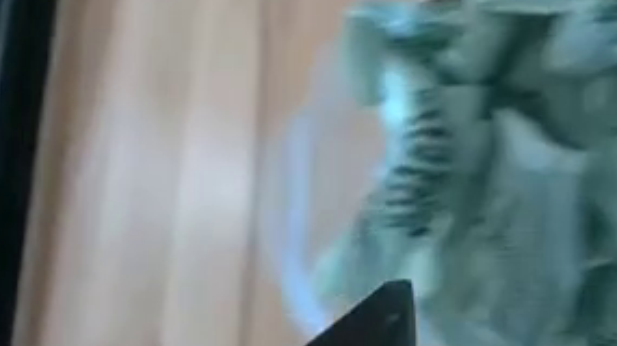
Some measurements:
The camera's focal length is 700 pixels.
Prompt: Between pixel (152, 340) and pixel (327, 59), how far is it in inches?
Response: 4.7 inches.

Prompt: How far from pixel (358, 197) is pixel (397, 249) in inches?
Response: 2.8 inches.

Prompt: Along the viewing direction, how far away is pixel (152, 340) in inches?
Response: 10.4 inches.

